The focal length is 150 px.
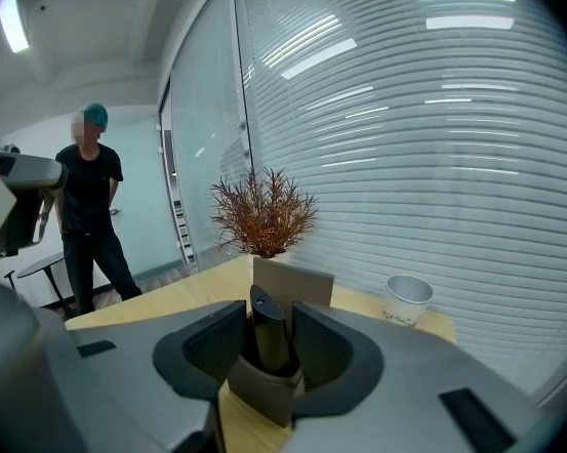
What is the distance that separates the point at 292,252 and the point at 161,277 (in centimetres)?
250.5

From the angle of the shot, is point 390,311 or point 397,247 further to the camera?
point 397,247

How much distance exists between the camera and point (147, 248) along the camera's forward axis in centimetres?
182.7

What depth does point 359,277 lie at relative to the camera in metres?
0.359

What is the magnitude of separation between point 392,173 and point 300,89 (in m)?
0.297

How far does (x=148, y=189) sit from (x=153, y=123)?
38.94 inches

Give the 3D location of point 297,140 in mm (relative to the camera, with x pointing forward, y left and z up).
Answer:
(367, -39, 220)

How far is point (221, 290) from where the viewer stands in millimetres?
375

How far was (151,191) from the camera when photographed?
1.747m

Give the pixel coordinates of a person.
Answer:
(90, 212)

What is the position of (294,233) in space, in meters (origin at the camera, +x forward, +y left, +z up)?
(0.340, -0.025, -0.015)

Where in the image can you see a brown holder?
(296, 279)

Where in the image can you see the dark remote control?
(273, 340)

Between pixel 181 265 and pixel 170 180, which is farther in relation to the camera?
pixel 181 265

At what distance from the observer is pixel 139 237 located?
1.737 meters

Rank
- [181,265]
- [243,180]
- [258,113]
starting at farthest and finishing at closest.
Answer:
1. [181,265]
2. [243,180]
3. [258,113]

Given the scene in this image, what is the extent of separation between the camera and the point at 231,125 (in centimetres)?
50.4

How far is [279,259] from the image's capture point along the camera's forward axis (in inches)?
14.13

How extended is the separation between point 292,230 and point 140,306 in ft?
1.443

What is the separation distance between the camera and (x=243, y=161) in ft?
1.666
